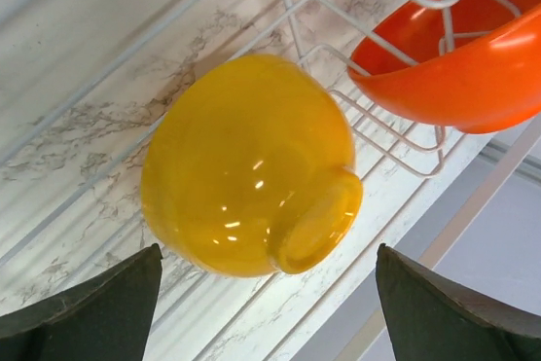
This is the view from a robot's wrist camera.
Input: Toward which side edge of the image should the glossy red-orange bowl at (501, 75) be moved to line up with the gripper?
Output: Left.
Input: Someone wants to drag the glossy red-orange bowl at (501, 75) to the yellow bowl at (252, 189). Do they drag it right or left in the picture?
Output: Left.
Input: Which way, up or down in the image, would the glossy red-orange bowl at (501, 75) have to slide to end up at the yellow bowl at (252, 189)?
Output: Down.
